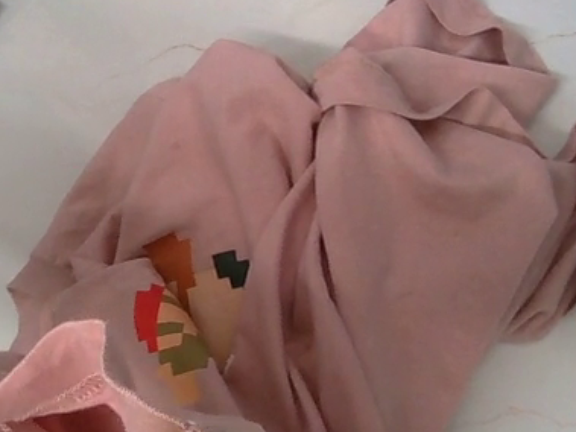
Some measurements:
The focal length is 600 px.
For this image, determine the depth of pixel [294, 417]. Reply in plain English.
Roughly 0.273 m from the viewpoint.
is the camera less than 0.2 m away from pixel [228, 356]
No
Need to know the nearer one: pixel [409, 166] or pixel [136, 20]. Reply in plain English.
Pixel [409, 166] is the nearer one.
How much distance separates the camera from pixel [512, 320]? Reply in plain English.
It's about 0.284 m away.
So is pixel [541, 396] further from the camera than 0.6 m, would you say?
No
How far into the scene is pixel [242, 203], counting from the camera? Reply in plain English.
Approximately 0.311 m.
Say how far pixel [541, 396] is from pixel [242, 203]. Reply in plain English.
~0.170 m
